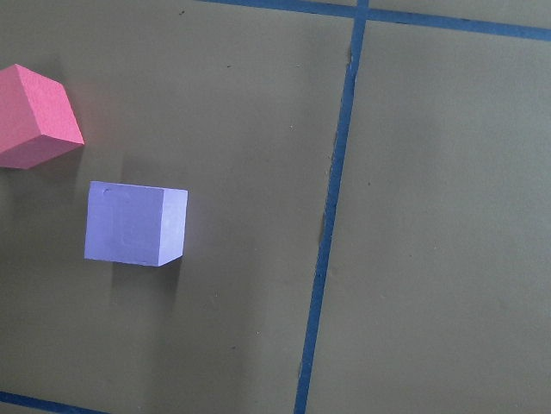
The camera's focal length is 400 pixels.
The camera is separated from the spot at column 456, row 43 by 34.1 centimeters.
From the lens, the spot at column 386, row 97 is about 34.6 centimeters away.
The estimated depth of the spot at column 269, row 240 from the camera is 35.6 centimeters.
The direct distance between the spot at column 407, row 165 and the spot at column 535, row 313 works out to 16.8 centimeters.
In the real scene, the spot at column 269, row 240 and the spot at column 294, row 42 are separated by 17.6 centimeters, point to point.
